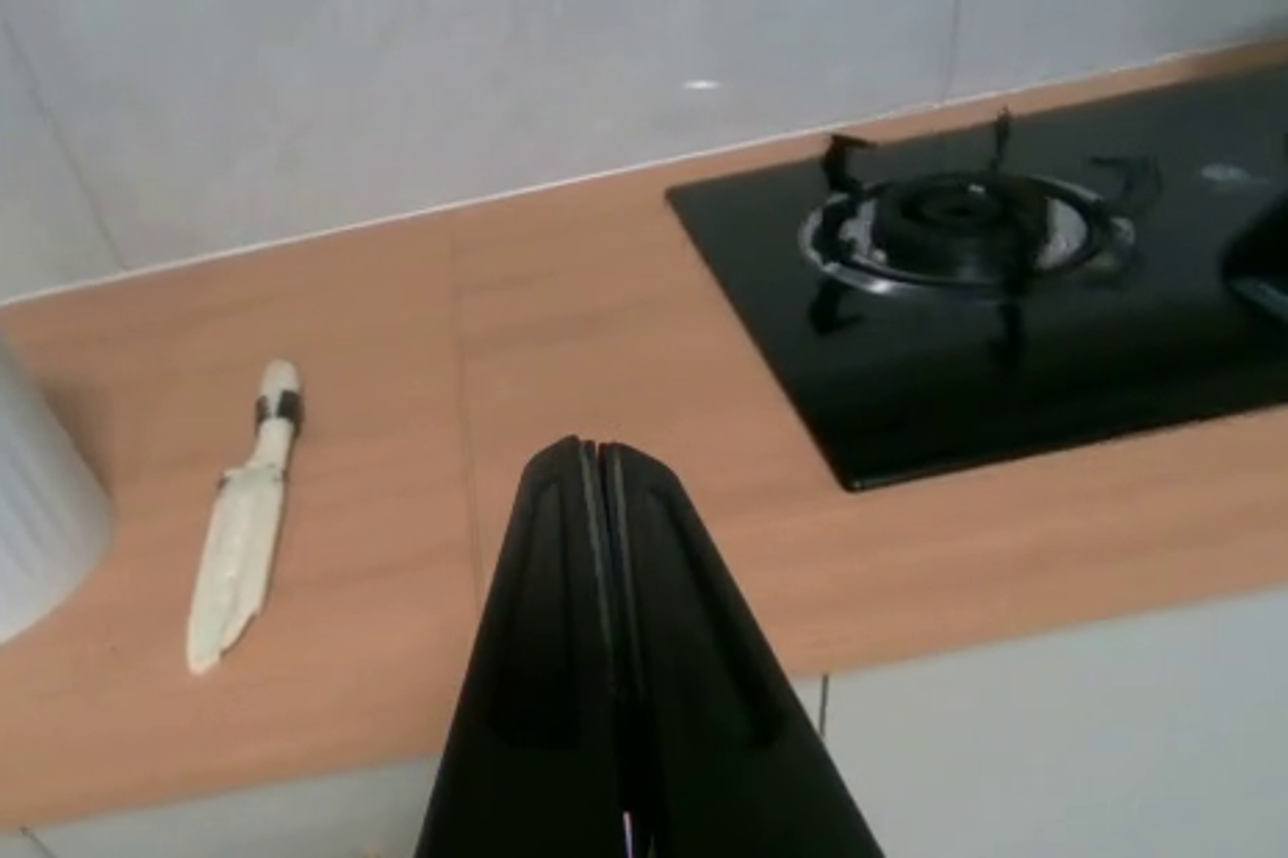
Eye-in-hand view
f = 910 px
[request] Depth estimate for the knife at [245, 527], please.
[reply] 18.8 inches.
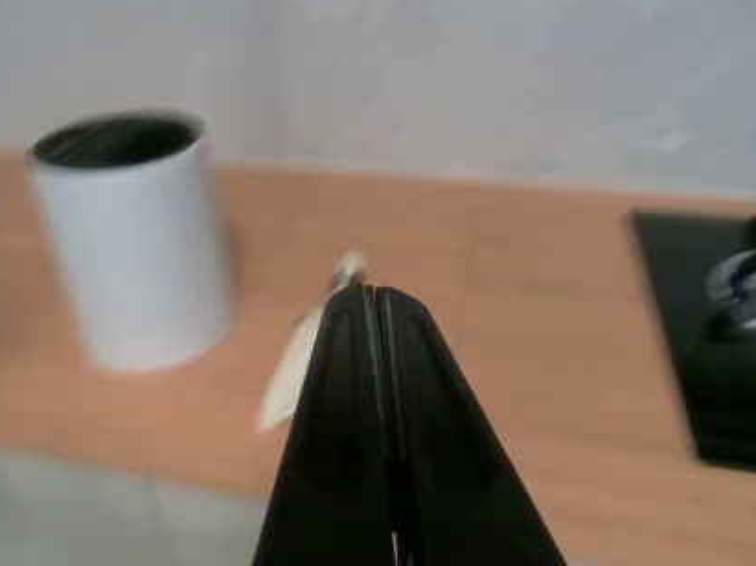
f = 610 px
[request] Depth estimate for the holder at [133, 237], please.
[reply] 18.0 inches.
